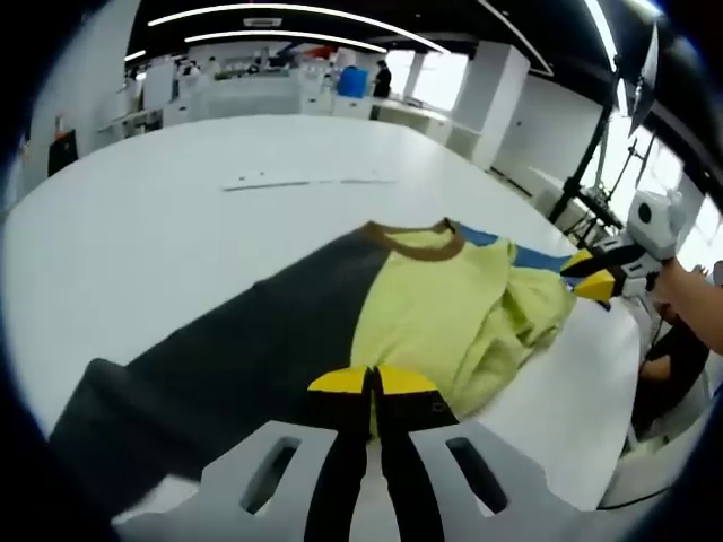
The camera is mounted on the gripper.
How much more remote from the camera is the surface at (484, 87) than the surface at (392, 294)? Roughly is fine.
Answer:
Around 105 inches.
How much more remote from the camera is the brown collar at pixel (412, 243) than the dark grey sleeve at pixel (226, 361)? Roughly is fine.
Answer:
Around 6 inches.
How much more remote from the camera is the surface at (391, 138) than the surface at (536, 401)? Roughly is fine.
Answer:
Around 21 inches.
